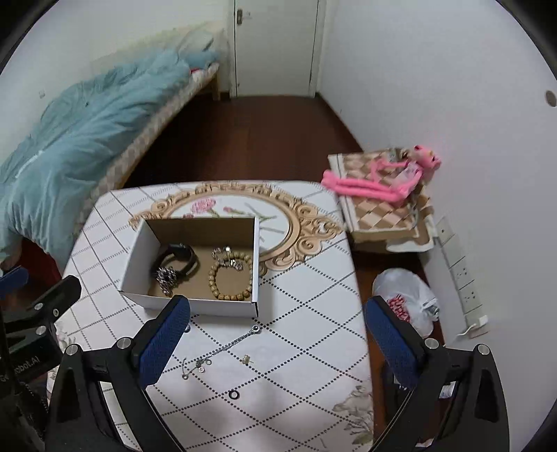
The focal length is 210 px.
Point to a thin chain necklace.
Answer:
[226,346]

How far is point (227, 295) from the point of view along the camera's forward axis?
0.29 meters

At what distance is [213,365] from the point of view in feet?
0.79

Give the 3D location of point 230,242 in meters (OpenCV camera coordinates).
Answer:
(-0.074, 0.009, 0.336)

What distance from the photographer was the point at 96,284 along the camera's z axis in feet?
0.93

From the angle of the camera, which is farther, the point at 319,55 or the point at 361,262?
the point at 319,55

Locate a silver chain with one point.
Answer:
(166, 277)

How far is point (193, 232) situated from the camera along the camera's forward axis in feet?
1.04

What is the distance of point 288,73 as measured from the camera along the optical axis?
1826 millimetres

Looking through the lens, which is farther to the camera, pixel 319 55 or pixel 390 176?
pixel 319 55

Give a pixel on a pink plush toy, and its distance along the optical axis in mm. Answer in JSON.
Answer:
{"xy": [376, 181], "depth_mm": 820}

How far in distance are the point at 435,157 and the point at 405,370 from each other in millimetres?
858

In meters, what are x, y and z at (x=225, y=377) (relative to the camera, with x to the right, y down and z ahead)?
(-0.067, 0.184, 0.232)

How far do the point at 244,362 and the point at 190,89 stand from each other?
140.2cm

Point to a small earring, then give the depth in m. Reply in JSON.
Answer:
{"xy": [246, 359], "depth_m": 0.248}

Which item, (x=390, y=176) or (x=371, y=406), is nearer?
(x=371, y=406)

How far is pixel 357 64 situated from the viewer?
41.13 inches

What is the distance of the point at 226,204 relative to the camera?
0.40m

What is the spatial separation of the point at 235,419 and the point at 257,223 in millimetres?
268

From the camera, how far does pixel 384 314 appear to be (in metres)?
0.09

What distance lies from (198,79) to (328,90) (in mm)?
1248

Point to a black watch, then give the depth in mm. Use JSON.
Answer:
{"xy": [179, 259], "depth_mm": 327}

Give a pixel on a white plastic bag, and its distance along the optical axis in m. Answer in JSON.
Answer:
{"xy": [406, 299], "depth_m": 0.585}
